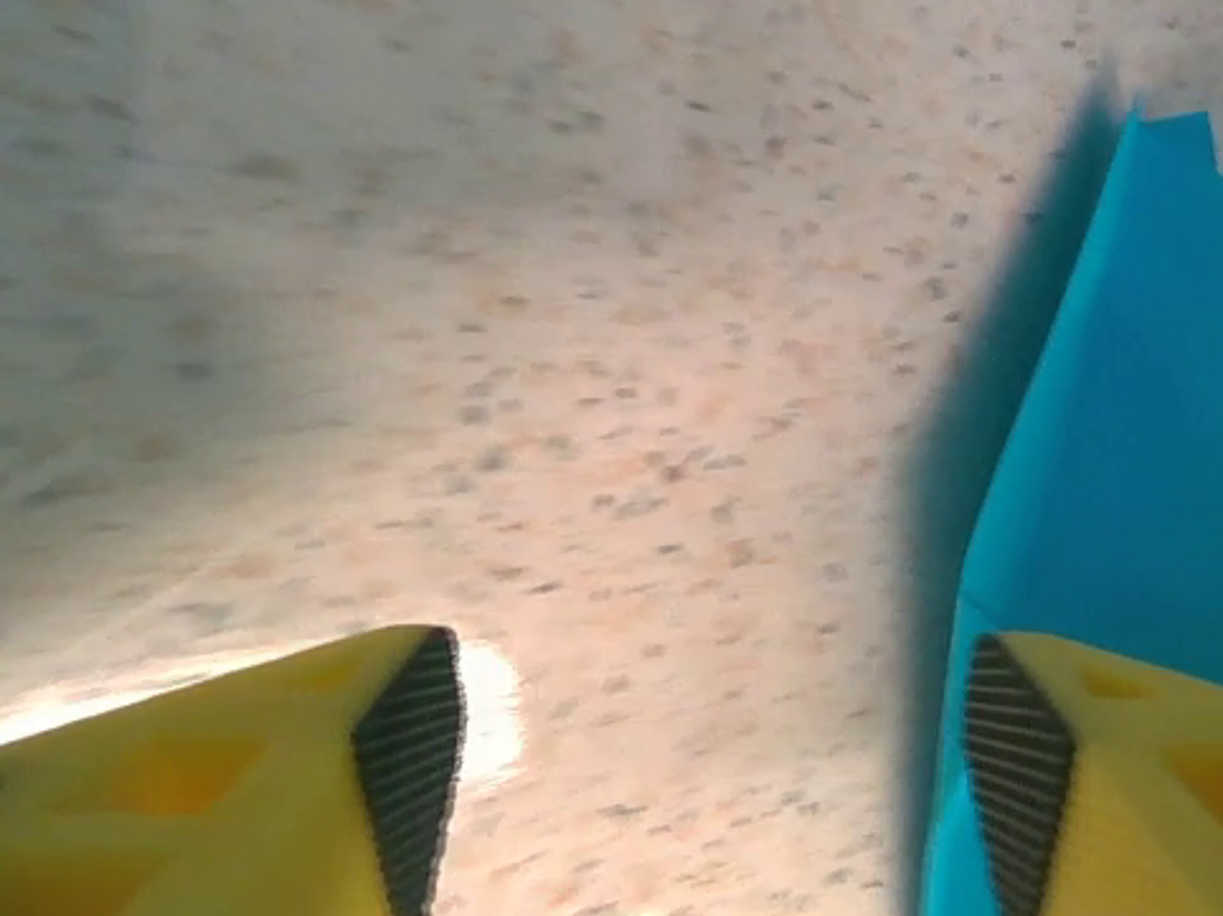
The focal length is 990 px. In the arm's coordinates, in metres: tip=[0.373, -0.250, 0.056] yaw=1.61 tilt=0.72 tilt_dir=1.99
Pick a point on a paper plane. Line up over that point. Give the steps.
Paper plane: at (1206, 419)
Where the gripper would land: (488, 512)
Offset right in the image ~ 0.119 m
Offset up in the image ~ -0.003 m
Image right, in the arm's axes = (cos(yaw), sin(yaw)) = (cos(1.61), sin(1.61)) = (-0.039, 0.999)
Image up, in the arm's axes = (-sin(yaw), cos(yaw)) = (-0.999, -0.039)
Move = offset right * image right + offset up * image up = 0.119 * (-0.039, 0.999) + (-0.003) * (-0.999, -0.039) = (-0.002, 0.119) m
New position = tip + move = (0.373, -0.250) + (-0.002, 0.119) = (0.371, -0.131) m
Length of the move = sqrt((-0.002)**2 + 0.119**2) = 0.119 m
Already lined up (within 0.02 m)? 0.119 >= 0.02, so no
